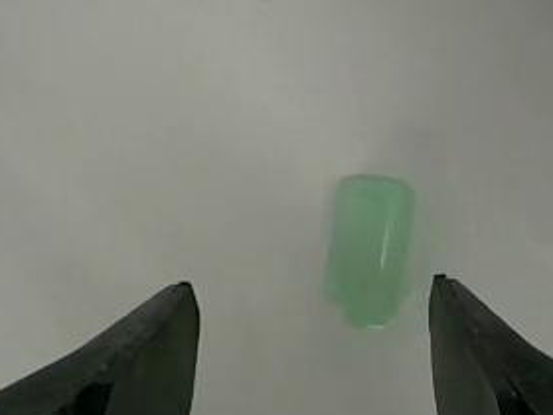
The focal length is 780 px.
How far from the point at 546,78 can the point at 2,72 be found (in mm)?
198

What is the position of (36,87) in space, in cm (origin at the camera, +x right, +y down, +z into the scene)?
(-8.8, -4.4, 29.5)

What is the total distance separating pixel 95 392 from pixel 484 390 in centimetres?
4.6

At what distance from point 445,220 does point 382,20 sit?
0.070 meters

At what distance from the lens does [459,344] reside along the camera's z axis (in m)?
0.110

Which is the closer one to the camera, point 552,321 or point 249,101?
point 552,321

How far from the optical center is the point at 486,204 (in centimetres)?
23.1

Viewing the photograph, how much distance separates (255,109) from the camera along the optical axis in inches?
10.36

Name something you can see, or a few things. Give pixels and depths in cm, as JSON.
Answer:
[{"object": "green cap", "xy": [372, 248], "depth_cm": 24.0}]

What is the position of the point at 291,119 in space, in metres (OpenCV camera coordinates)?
(0.005, -0.029, 0.258)

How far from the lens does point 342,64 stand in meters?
0.255

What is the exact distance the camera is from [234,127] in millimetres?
264

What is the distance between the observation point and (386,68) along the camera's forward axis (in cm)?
25.0

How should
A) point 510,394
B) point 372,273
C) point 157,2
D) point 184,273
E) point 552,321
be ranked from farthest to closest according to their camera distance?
point 157,2 → point 184,273 → point 372,273 → point 552,321 → point 510,394

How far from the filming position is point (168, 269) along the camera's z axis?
10.36 inches

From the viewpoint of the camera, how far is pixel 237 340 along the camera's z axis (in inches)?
9.85

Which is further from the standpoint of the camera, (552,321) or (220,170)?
(220,170)

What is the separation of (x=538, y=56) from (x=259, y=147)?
9.3 centimetres
